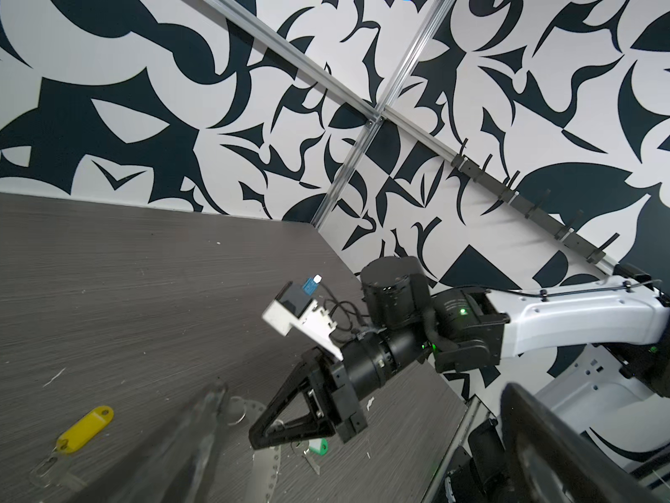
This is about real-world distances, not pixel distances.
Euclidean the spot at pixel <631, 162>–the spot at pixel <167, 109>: 964 mm
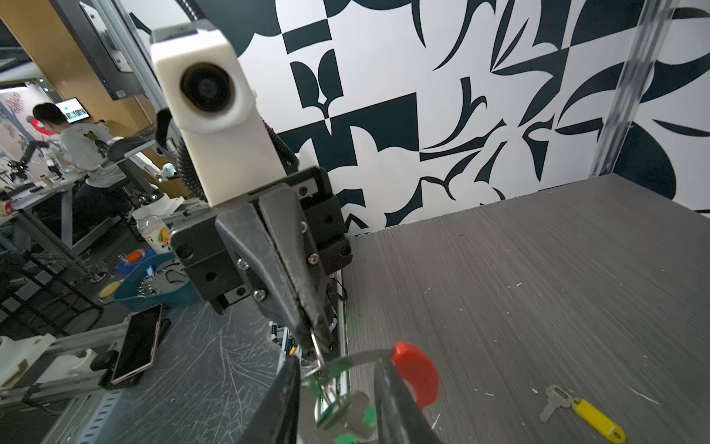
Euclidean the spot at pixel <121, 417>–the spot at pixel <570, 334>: 779 mm
